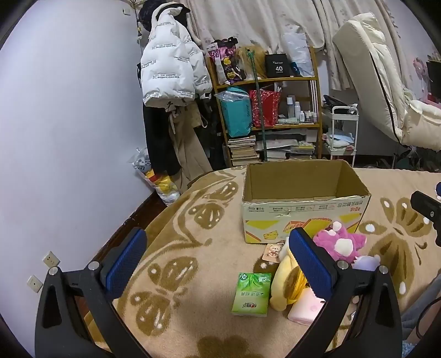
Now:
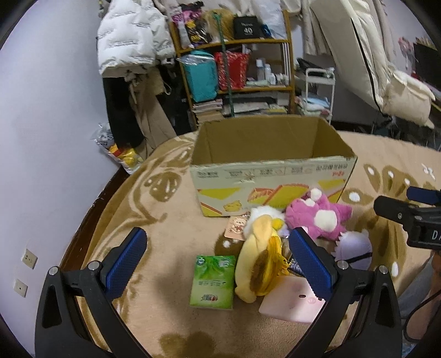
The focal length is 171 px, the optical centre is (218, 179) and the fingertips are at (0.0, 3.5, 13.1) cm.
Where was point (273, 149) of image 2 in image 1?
[304, 189]
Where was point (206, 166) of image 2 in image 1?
[255, 203]
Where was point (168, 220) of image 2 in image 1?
[213, 244]
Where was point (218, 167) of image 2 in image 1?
[264, 204]
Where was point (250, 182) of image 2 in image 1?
[287, 216]
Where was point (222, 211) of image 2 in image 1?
[262, 239]
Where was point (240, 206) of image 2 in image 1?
[276, 235]
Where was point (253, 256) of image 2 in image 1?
[288, 271]
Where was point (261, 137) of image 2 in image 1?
[294, 179]
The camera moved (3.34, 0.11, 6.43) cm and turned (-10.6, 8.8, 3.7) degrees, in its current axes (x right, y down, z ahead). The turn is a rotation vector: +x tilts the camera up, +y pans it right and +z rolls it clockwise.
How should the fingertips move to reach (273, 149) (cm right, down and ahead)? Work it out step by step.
In image 1: (304, 189)
Lens distortion: small
With the camera's turn undone = (304, 189) rotated by (10.6, -8.8, -3.7) degrees = (273, 153)
Parallax in y = 153 − 149 = 4 px, too small to triangulate
Depth by eye ≈ 34.2 cm
Right of the camera ≈ 11.7 cm
Down from the camera ≈ -6.3 cm
From the fingertips = (right, down, depth) − fingertips = (11.7, -6.3, 34.2) − (0.0, 3.5, 13.1) = (11.7, -9.8, 21.1) cm
Between the fingers? no
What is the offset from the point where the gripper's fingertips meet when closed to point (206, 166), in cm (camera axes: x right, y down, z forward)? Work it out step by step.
In image 1: (255, 203)
Lens distortion: too large to triangulate
Depth by eye ≈ 20.7 cm
Right of the camera = (x − centre x) × depth / focal length = (206 − 218) × 20.7 / 171 = -1.5 cm
Down from the camera = (y − centre y) × depth / focal length = (166 − 179) × 20.7 / 171 = -1.6 cm
From the fingertips = (right, down, depth) − fingertips = (-1.5, -1.6, 20.7) − (0.0, 3.5, 13.1) = (-1.5, -5.1, 7.6) cm
Between the fingers? no
